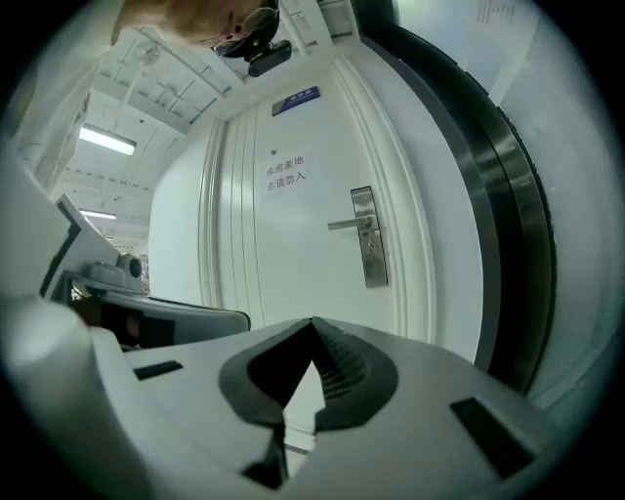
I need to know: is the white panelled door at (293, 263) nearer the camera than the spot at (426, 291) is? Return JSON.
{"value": false}

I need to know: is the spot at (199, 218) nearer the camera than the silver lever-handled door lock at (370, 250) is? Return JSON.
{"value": false}

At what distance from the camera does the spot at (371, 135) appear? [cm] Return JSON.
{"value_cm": 44.9}

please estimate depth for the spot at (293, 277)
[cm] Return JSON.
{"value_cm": 55.3}

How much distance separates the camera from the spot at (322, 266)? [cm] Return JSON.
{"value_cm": 51.6}

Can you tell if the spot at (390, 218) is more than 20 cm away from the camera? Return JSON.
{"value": true}

